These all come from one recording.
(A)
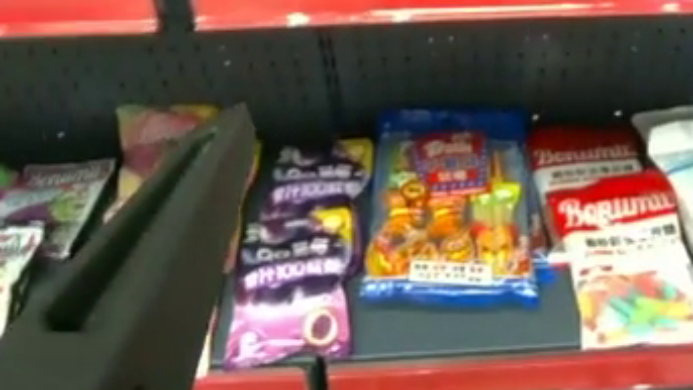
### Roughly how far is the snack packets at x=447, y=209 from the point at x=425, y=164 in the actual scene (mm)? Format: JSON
{"result_mm": 60}

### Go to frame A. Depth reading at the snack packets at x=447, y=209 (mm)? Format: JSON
{"result_mm": 650}

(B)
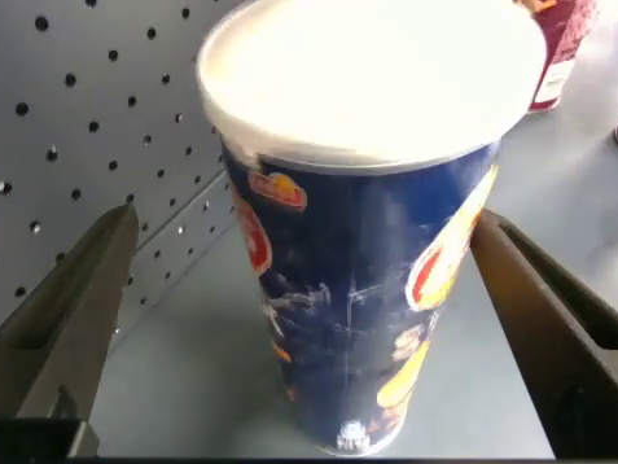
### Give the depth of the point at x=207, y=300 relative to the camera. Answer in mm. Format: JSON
{"result_mm": 293}

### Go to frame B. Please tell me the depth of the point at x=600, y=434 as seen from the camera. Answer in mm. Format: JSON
{"result_mm": 79}

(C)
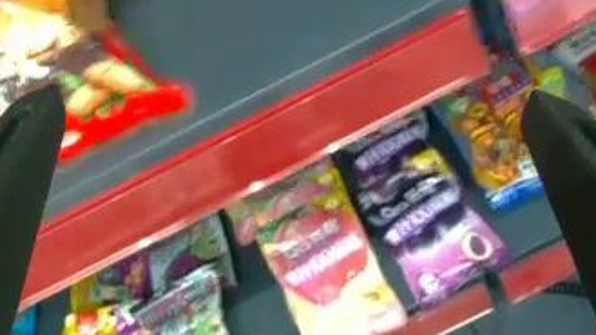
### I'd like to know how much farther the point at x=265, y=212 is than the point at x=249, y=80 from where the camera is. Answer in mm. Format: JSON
{"result_mm": 403}

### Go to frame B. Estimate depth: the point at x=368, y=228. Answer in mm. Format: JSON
{"result_mm": 94}

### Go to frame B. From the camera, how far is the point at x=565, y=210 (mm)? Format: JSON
{"result_mm": 327}

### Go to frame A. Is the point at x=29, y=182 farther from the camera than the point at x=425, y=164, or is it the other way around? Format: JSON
{"result": "point at x=29, y=182"}

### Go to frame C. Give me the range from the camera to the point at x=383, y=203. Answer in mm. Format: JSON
{"result_mm": 710}

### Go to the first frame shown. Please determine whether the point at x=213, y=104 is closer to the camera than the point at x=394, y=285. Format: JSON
{"result": false}

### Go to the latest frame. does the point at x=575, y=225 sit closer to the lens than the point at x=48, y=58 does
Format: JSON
{"result": true}

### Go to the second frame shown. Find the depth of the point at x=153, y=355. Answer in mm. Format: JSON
{"result_mm": 267}

